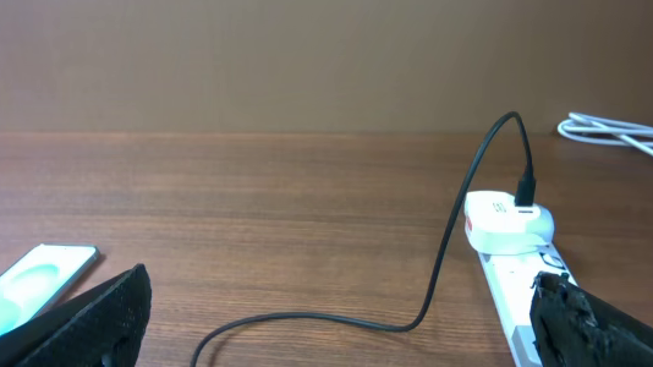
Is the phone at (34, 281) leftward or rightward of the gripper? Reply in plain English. Left, judging by the image.
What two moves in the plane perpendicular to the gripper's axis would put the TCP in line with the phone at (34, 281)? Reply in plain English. You'd move 27.0 cm left and 18.0 cm down.
